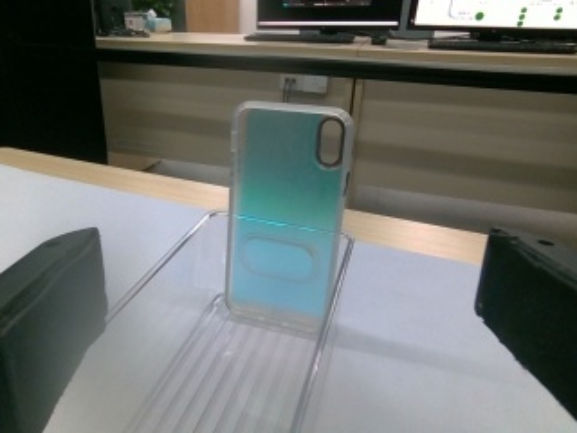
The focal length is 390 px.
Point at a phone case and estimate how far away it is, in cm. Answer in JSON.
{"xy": [291, 139], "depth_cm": 23.4}
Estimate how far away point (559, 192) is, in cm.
129.8
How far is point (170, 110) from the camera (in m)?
1.62
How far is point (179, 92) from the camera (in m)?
1.56
